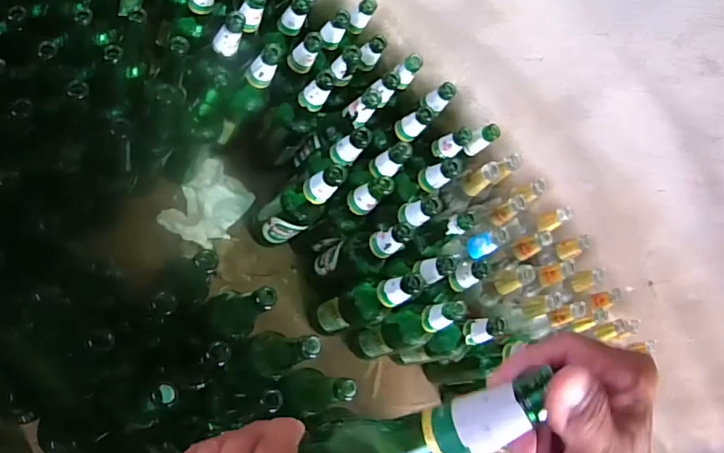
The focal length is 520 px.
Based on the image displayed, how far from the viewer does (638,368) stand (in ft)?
0.76

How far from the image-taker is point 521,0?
721 mm

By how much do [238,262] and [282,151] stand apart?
194 mm

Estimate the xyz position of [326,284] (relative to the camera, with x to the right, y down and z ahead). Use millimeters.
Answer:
(-54, 91, 804)

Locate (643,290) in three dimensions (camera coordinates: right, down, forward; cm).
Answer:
(61.6, 14.4, 97.9)

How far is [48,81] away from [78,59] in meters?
0.06

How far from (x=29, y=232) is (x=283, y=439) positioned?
483 millimetres

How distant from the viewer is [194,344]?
0.60m

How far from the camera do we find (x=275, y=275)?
33.10 inches

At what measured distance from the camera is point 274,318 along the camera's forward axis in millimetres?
832

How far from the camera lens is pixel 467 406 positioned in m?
0.23

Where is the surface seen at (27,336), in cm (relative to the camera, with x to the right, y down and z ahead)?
(-45.9, 16.9, 60.5)

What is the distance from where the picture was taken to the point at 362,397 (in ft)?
2.92

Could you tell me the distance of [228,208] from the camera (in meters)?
0.84

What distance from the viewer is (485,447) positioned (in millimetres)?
228
